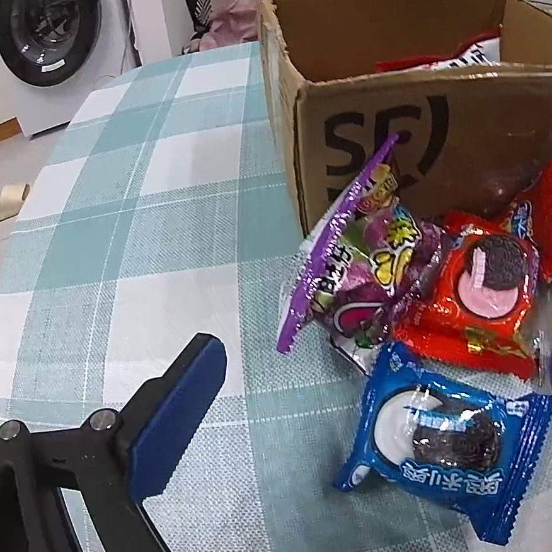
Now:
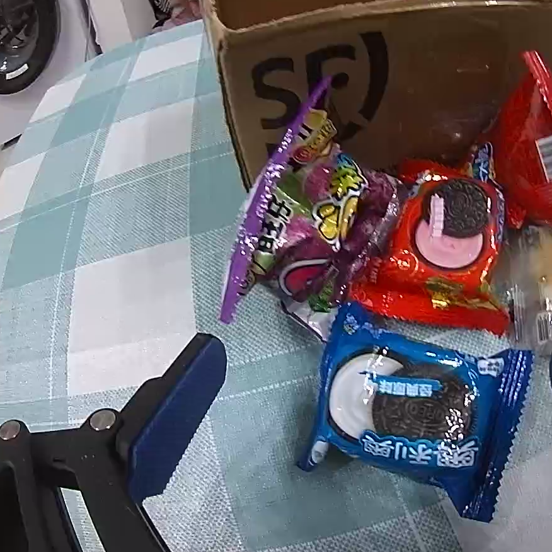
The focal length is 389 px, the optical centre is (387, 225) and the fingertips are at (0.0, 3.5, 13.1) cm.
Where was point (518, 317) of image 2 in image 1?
[543, 365]
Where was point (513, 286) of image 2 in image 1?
[540, 336]
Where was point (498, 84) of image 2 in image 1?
[541, 147]
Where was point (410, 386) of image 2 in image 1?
[447, 421]
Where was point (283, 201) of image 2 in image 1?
[344, 246]
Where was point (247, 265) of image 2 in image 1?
[308, 303]
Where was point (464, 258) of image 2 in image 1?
[500, 309]
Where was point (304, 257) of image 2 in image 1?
[360, 299]
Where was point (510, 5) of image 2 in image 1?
out of view
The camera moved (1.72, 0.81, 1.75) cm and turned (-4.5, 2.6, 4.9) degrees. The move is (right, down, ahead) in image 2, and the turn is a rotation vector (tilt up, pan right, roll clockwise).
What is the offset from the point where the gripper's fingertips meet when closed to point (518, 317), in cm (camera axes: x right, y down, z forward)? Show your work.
Match in image 1: (543, 365)
Lens distortion: too large to triangulate
Depth ≈ 19.0 cm
Right of the camera ≈ 6.8 cm
Down from the camera ≈ 4.8 cm
From the fingertips = (right, down, depth) - fingertips = (6.8, 4.8, 19.0) - (0.0, 3.5, 13.1) = (6.8, 1.3, 5.9) cm
Between the fingers? no
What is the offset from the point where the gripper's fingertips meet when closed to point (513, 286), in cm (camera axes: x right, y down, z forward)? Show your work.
Match in image 1: (540, 336)
Lens distortion: too large to triangulate
Depth ≈ 20.0 cm
Right of the camera ≈ 6.8 cm
Down from the camera ≈ 3.3 cm
From the fingertips = (right, down, depth) - fingertips = (6.8, 3.3, 20.0) - (0.0, 3.5, 13.1) = (6.8, -0.2, 6.9) cm
Between the fingers? no
